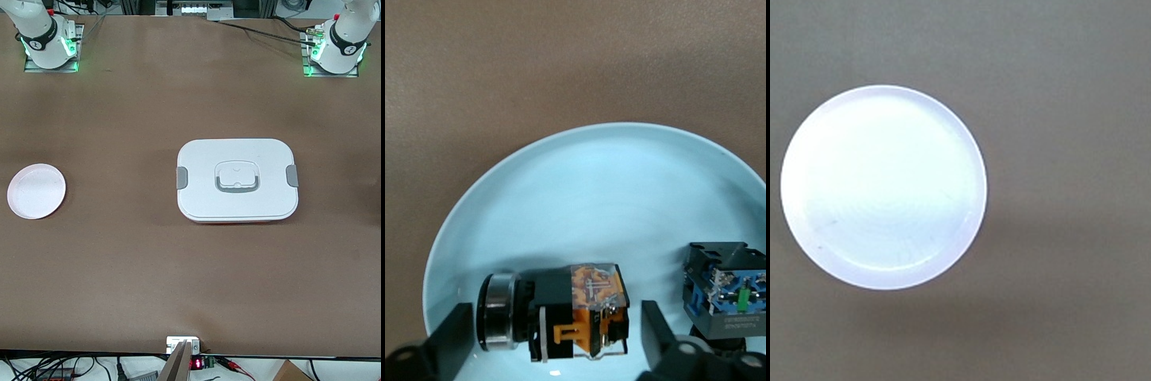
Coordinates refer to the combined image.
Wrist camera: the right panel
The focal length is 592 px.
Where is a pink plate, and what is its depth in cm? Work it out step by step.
Location: (883, 186)
Edge pixels: (781, 188), (986, 188)
Size in the image = 986 - 781 = 205 px
True size ≈ 18.7 cm
Depth = focal length × true size / size in the image = 592 × 18.7 / 205 = 54.0 cm
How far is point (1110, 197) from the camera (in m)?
0.547
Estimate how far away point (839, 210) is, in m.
0.548
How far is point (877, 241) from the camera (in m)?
0.554
